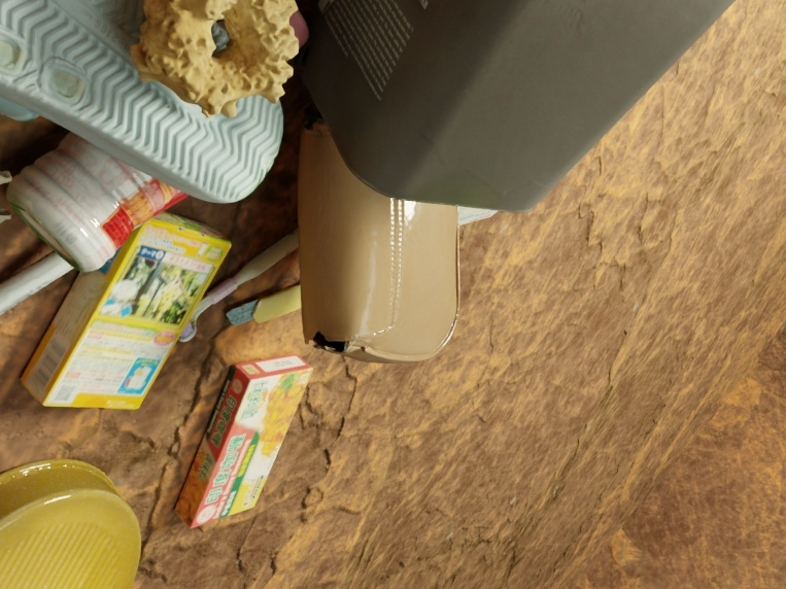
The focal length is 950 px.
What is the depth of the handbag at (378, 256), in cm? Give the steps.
Edges: (326, 124), (326, 350)
Physical span ≈ 16.6 cm
Span in pixels = 350 - 124 = 226 px
Distance = focal length × physical span / span in pixels = 950 × 16.6 / 226 = 69.8 cm
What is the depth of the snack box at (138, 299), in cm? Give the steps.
Edges: (179, 216), (71, 407)
Physical span ≈ 14.6 cm
Span in pixels = √((179 - 71)² + (407 - 216)²) = 219 px
Distance = focal length × physical span / span in pixels = 950 × 14.6 / 219 = 63.3 cm
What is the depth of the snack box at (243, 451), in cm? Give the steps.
Edges: (274, 358), (208, 522)
Physical span ≈ 15.3 cm
Span in pixels = √((274 - 208)² + (522 - 358)²) = 177 px
Distance = focal length × physical span / span in pixels = 950 × 15.3 / 177 = 82.1 cm
